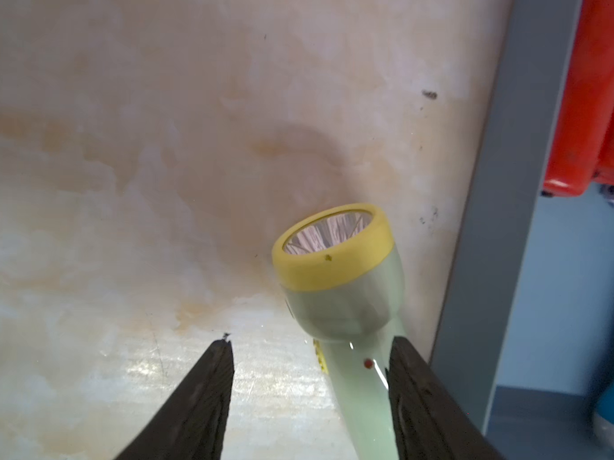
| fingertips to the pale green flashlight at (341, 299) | right 1.1 cm / up 1.8 cm / forward 0.7 cm |
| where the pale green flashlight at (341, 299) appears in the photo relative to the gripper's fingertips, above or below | above |
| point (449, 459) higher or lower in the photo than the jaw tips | lower |
